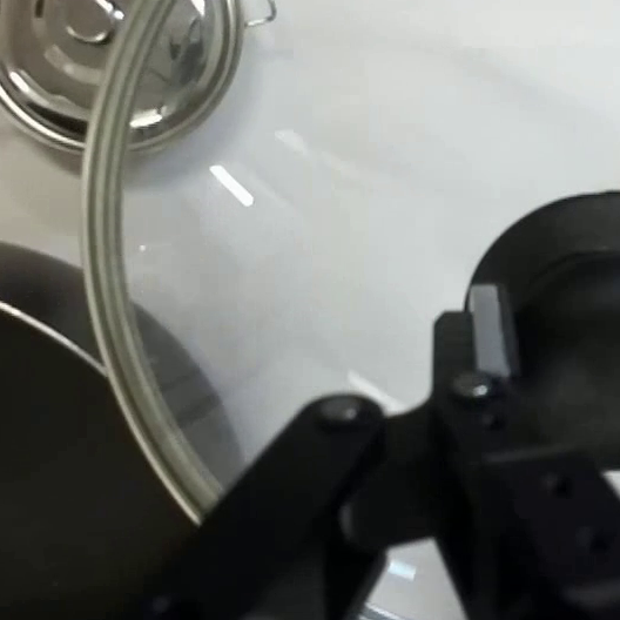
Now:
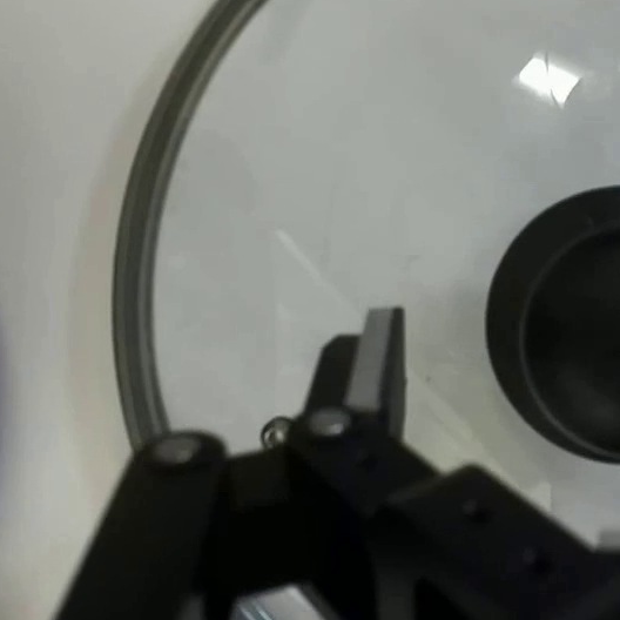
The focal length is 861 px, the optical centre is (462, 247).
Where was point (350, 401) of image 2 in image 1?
on the gripper
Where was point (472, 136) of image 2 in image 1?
[363, 302]
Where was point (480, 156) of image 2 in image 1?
[371, 312]
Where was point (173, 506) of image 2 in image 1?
on the gripper
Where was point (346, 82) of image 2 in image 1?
[280, 291]
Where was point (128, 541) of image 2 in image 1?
on the gripper
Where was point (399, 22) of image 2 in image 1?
[301, 248]
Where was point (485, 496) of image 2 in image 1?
on the gripper
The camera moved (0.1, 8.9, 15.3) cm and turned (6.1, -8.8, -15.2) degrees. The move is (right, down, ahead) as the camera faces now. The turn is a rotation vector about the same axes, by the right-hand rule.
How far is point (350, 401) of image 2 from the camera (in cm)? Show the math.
Same point in image 1: it moves with the camera, so can't triangulate
Estimated depth: about 12.4 cm
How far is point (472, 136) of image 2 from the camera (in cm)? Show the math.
Same point in image 1: (363, 302)
Lens distortion: small
Corrected for the turn = (363, 302) rotated by (-6.1, 8.8, 15.2) degrees = (471, 383)
Parallax in y = 383 - 136 = 247 px
Pixels from centre = 383 - 247 = 136 px
Depth = (focal length * move down - pixels from centre * move ahead) / parallax = (861 * 8.9 - 136 * 15.3) / 247 = (7662.9 - 2080.8) / 247 = 5582.1 / 247 = 22.6 cm
